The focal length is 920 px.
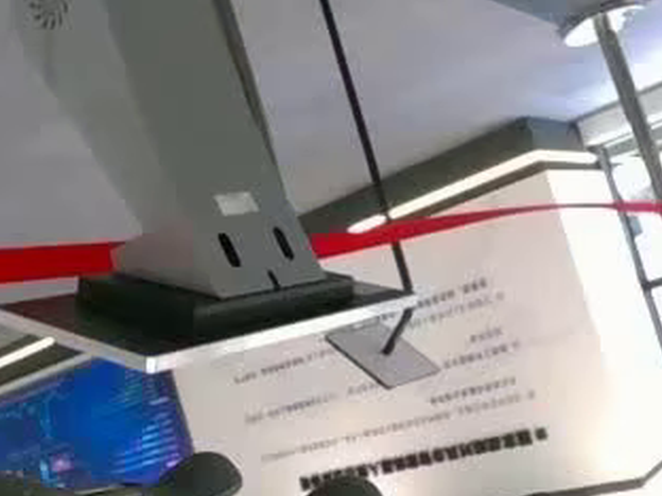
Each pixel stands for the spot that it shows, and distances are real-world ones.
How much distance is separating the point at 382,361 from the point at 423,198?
3447mm

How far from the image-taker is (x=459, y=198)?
18.542 feet

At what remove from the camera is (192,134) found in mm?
1162

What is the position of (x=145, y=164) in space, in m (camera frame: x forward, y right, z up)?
(1.115, -0.226, 0.101)

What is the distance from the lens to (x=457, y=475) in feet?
17.87

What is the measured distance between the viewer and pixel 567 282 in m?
5.28

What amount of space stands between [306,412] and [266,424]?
303 mm

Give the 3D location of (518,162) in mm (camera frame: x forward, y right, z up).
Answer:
(5523, 1113, 505)

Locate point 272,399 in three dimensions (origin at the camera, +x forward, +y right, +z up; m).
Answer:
(5.887, -0.382, -0.989)

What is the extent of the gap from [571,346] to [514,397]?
446mm

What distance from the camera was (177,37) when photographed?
3.982ft

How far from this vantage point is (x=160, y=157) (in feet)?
3.62

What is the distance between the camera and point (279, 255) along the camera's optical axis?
1.18m

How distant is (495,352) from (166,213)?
4.51m

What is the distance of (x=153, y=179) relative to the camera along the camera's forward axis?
3.632 ft

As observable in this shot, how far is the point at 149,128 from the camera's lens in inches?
43.62
